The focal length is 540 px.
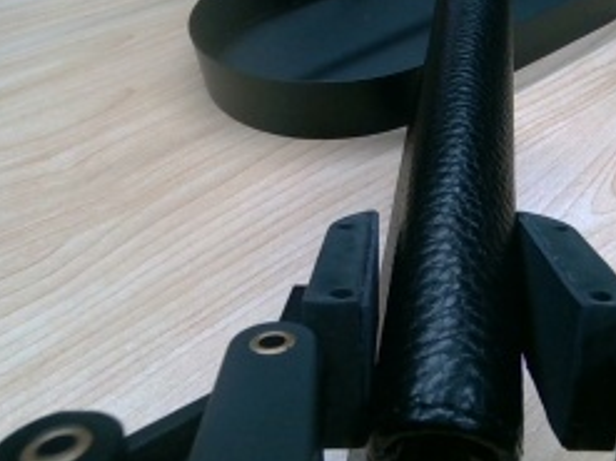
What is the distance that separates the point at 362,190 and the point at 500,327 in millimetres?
155

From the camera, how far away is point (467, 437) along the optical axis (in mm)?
67

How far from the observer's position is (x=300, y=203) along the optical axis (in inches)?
9.06

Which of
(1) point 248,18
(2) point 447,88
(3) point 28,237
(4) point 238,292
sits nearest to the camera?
(2) point 447,88

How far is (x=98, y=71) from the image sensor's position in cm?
33.0

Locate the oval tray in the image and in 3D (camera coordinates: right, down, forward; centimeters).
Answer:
(243,83), at (-2.8, -6.7, 25.2)

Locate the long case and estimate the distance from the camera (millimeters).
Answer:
(457, 178), 99 millimeters

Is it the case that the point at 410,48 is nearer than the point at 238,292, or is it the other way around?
the point at 238,292

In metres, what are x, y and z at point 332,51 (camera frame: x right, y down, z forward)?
(0.015, -0.104, 0.314)

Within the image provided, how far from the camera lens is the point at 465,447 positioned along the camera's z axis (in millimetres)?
68

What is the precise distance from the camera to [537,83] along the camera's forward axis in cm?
26.9

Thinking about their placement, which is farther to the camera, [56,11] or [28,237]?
[56,11]

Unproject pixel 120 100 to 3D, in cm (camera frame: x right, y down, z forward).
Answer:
(-9.7, -6.9, 30.4)

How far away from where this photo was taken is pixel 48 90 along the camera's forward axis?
320 millimetres

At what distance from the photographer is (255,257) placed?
0.212m

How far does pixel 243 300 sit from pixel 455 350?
132mm

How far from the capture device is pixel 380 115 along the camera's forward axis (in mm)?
249

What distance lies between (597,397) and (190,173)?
0.210 m

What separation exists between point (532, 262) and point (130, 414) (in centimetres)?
13.6
